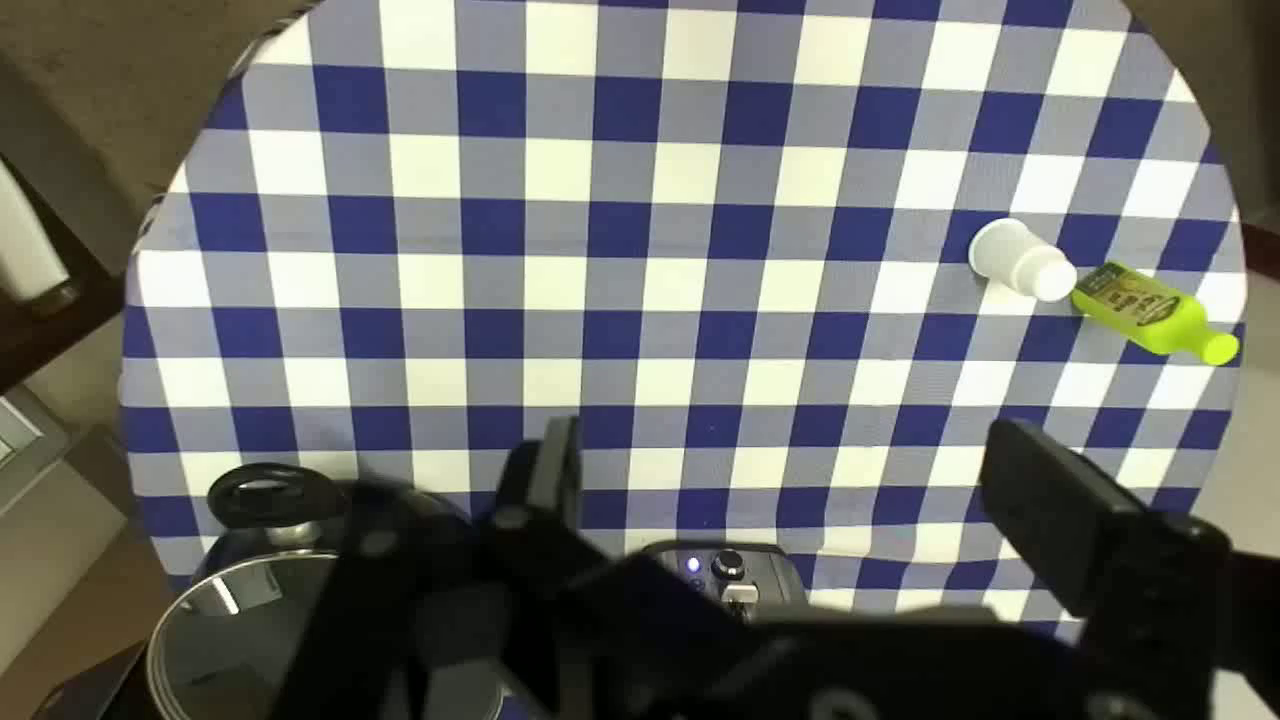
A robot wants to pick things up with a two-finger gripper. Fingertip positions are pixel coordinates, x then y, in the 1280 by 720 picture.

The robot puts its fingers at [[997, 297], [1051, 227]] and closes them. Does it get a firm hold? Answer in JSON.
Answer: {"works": true}

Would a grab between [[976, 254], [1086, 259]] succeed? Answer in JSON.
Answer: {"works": true}

